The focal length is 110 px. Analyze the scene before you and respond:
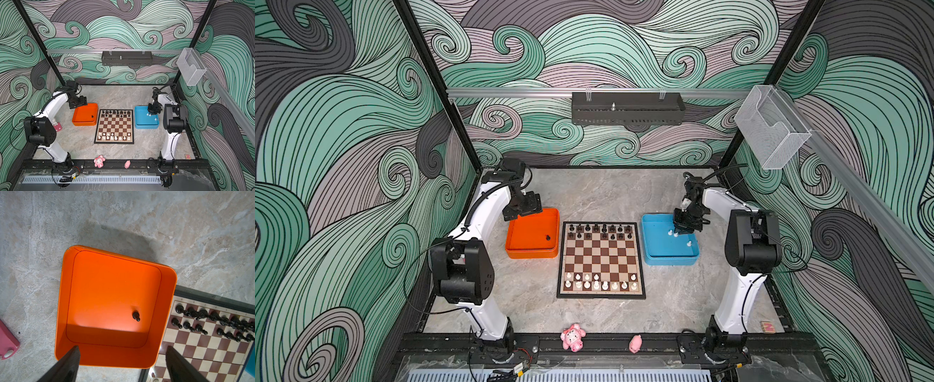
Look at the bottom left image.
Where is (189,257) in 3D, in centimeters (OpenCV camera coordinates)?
(13.9, -6.0, 24.9)

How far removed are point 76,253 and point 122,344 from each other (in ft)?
0.682

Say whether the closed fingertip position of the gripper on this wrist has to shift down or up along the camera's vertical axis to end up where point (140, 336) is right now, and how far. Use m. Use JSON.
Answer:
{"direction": "down", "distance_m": 0.057}

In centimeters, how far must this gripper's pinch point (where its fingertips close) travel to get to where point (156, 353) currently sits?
14.6

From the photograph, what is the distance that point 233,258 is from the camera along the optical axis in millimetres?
270

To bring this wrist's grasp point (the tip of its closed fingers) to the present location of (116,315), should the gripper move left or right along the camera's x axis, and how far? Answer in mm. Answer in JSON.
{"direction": "left", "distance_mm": 20}

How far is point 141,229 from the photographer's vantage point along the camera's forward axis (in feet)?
0.725

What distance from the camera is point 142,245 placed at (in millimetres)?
226

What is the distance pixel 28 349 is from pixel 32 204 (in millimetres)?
263

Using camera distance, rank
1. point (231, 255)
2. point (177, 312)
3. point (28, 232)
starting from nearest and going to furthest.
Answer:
point (28, 232) → point (177, 312) → point (231, 255)

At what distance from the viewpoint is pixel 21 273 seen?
192 mm

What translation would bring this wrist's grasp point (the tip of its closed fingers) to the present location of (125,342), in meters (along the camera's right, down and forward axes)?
(0.001, 0.070, 0.155)

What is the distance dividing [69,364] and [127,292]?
16.8cm

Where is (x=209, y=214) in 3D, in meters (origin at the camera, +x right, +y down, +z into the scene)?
(0.174, -0.144, 0.242)

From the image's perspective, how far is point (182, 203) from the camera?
0.228m

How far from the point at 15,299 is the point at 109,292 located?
180mm

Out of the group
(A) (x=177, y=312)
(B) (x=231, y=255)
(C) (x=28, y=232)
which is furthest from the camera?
(B) (x=231, y=255)

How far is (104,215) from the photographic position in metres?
0.205

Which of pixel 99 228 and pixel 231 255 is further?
pixel 231 255

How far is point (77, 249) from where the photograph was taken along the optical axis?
0.613ft

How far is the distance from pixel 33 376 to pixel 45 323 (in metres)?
0.121

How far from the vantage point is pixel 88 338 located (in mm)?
230

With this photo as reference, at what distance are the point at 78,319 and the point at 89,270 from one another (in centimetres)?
10.0

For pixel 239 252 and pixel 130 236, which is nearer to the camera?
pixel 130 236

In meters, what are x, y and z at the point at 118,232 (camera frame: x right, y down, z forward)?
(-0.018, -0.098, 0.214)

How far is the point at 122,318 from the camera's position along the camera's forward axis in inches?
9.37

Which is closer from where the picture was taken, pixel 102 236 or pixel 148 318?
pixel 102 236
